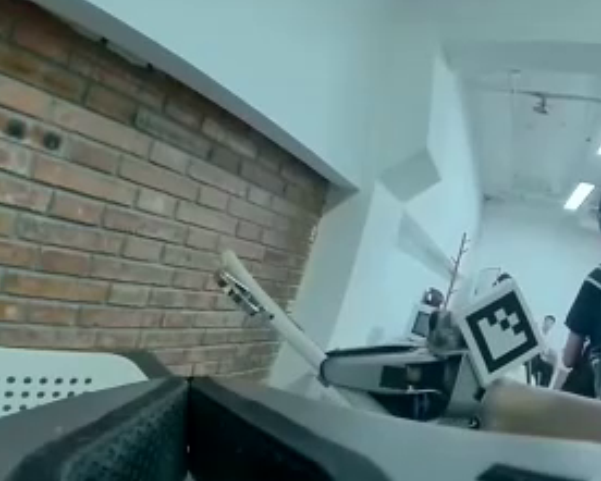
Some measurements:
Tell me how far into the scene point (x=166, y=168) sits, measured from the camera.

About 72.0 cm.

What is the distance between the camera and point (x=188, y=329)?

About 90.8 cm.

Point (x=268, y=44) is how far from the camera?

About 73.8 cm.

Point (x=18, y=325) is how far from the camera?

About 48.7 cm.

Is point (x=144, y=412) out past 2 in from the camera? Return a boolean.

True

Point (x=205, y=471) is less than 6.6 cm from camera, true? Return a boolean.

False

